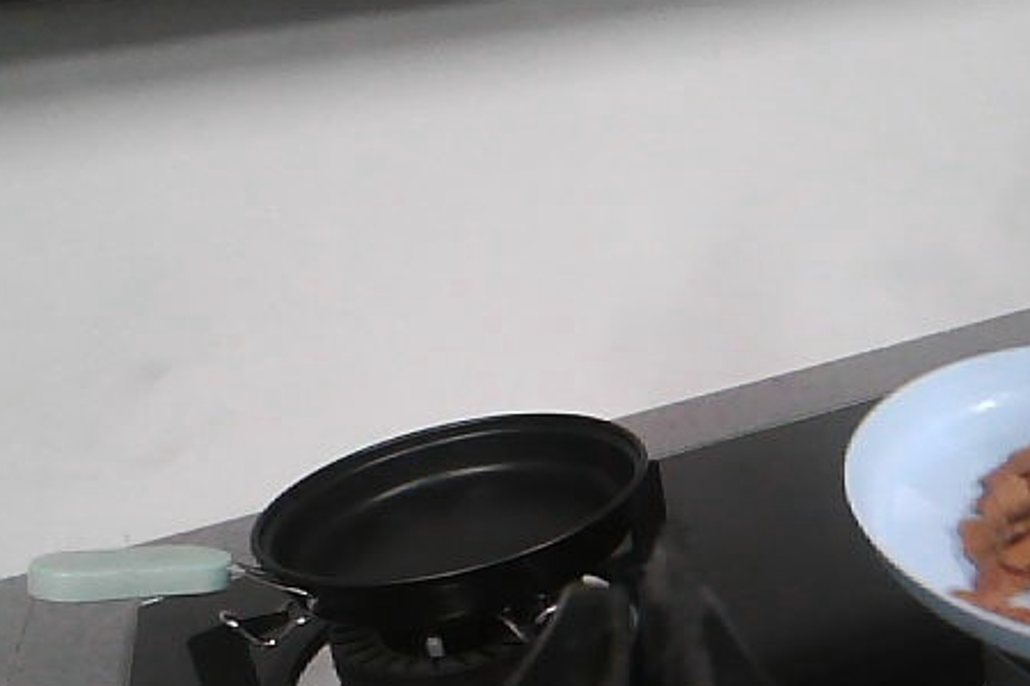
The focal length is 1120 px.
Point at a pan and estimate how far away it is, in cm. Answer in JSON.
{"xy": [456, 520], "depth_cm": 51.8}
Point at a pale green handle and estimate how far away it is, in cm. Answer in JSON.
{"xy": [147, 570], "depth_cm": 38.2}
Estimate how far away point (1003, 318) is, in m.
0.882
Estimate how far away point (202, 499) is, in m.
0.703
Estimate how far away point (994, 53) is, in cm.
81.2
